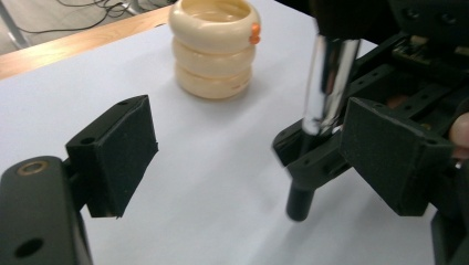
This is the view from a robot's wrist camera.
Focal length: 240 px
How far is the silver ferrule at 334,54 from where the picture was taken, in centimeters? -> I'd estimate 12.2cm.
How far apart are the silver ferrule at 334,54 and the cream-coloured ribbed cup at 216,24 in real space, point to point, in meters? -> 0.153m or so.
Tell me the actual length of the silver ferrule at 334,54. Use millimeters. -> 54mm or so.
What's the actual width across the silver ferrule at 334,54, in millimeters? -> That'd be about 20mm.
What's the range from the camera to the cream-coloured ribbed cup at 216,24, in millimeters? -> Maybe 239mm.
